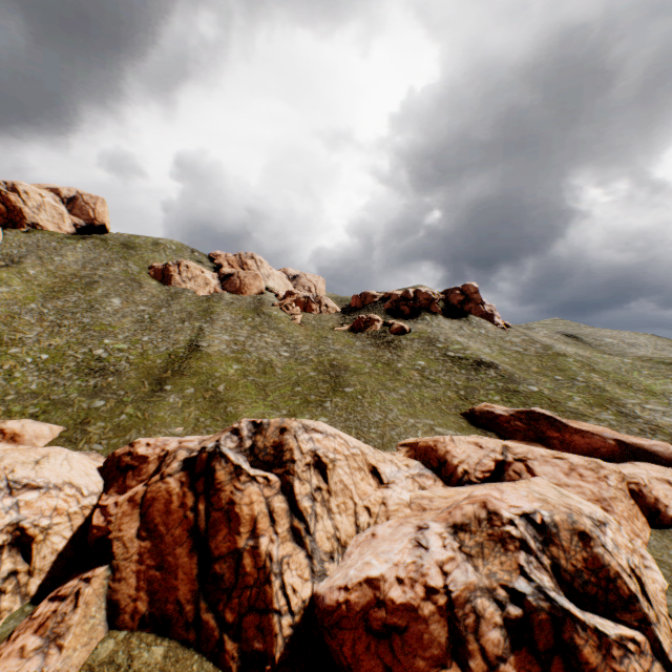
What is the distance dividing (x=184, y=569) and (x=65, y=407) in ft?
86.9

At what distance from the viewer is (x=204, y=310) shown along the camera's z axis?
62.3m

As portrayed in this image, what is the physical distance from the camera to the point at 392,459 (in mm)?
26547

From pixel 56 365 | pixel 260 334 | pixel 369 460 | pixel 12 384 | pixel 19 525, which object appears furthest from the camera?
pixel 260 334

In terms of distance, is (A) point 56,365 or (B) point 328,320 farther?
(B) point 328,320

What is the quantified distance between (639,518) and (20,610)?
3694 cm

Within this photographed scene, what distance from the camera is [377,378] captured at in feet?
147

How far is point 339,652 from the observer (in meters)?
13.5

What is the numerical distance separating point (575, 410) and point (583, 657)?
3051cm

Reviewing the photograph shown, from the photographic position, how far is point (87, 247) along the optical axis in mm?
76938

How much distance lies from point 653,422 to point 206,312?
63950 mm

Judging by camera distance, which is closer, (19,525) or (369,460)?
(19,525)

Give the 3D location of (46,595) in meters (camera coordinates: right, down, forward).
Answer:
(-14.95, 13.43, 17.36)

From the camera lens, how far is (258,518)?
17.9 metres

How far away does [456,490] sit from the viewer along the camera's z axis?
23531 millimetres

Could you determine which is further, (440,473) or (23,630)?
(440,473)

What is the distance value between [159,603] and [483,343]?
180 ft

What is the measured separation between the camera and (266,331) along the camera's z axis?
58.2m

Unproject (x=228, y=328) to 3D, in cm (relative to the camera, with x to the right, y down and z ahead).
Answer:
(-1812, -133, 5656)

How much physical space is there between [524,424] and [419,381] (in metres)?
14.0

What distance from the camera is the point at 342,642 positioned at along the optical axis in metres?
13.6

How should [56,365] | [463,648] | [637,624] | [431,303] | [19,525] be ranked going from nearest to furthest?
[463,648] < [637,624] < [19,525] < [56,365] < [431,303]

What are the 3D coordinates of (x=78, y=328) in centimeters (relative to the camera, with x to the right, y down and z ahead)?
(-3802, -116, 4956)
